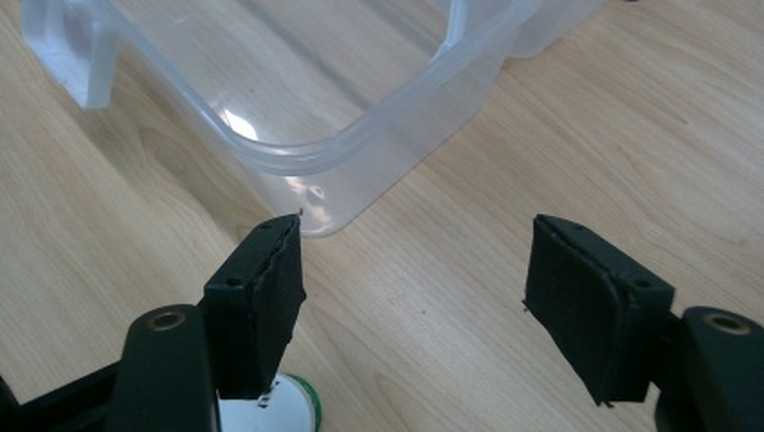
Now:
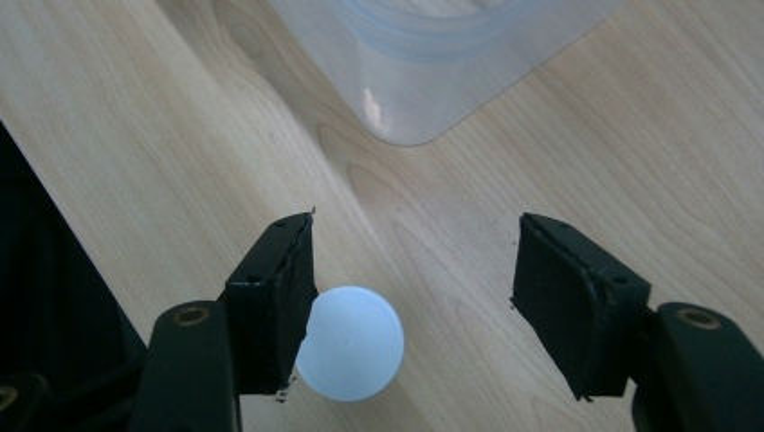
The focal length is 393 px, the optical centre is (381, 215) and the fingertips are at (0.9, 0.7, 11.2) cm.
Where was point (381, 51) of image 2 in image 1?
[277, 174]
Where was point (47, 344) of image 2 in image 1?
out of view
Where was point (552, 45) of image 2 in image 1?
[435, 138]
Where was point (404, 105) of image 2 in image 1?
[310, 203]
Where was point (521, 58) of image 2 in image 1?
[410, 151]
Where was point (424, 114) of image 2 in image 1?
[330, 208]
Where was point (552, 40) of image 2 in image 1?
[434, 134]
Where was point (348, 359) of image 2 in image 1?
out of view
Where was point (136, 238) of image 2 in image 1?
[58, 356]
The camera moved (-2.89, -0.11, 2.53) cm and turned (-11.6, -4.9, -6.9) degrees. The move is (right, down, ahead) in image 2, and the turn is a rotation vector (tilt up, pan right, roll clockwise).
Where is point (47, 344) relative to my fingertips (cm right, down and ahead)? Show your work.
In image 1: out of view, so can't triangulate
Estimated depth ≈ 23.6 cm
Right of the camera ≈ -20.2 cm
Down from the camera ≈ 7.8 cm
From the fingertips = (right, down, depth) - fingertips = (-20.2, 7.8, 23.6) - (0.9, 0.7, 11.2) = (-21.1, 7.1, 12.4) cm
If I closed now, would that point be between the fingertips? no
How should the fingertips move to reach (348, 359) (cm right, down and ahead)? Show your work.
In image 1: out of view, so can't triangulate
Estimated depth ≈ 14.0 cm
Right of the camera = (x - centre x) · depth / focal length = (348 - 381) · 14.0 / 393 = -1.2 cm
Down from the camera = (y - centre y) · depth / focal length = (359 - 215) · 14.0 / 393 = 5.1 cm
From the fingertips = (right, down, depth) - fingertips = (-1.2, 5.1, 14.0) - (0.9, 0.7, 11.2) = (-2.1, 4.4, 2.8) cm
If I closed now, would that point be between the fingertips? no
